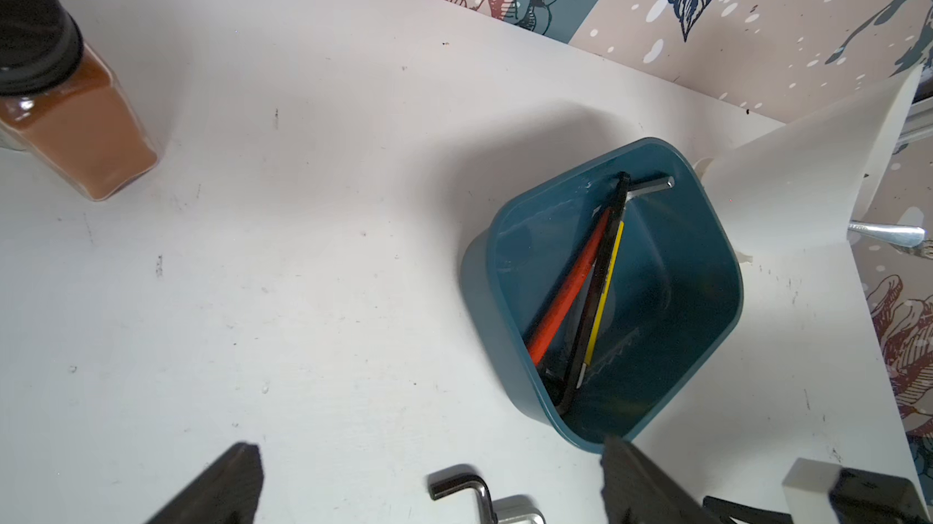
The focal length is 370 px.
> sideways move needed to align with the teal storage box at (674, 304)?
right by 23.4 centimeters
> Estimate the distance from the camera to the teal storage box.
about 36.1 centimeters
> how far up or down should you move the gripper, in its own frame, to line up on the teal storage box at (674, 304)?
down by 12.3 centimeters
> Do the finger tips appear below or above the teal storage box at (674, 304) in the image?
below
